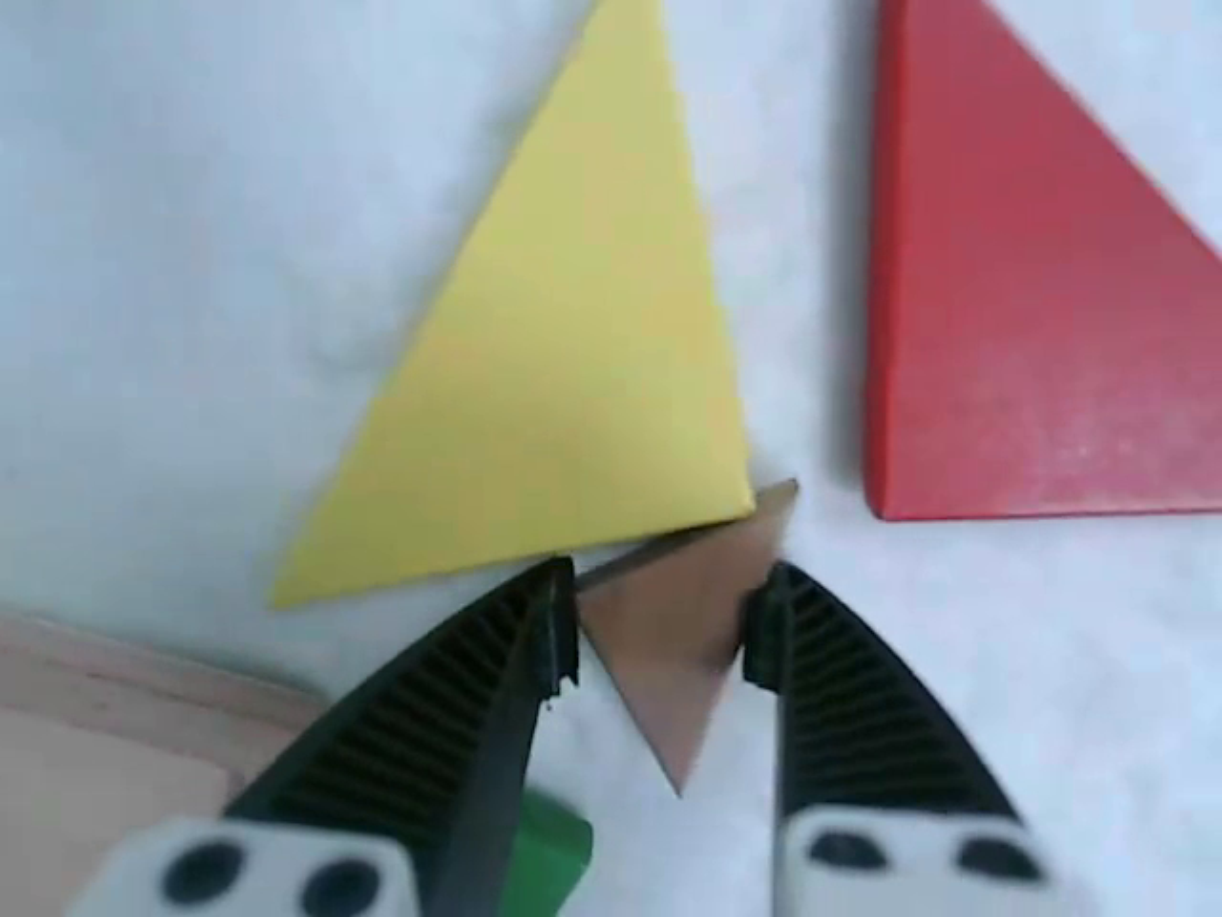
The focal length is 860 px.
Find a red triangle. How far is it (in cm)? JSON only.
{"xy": [1020, 306], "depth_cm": 10.4}
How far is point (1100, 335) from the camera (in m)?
0.104
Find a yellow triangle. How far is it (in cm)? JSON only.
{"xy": [564, 363], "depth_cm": 11.4}
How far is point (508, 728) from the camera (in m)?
0.100
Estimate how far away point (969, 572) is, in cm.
12.0
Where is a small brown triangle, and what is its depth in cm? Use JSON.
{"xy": [673, 640], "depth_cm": 12.1}
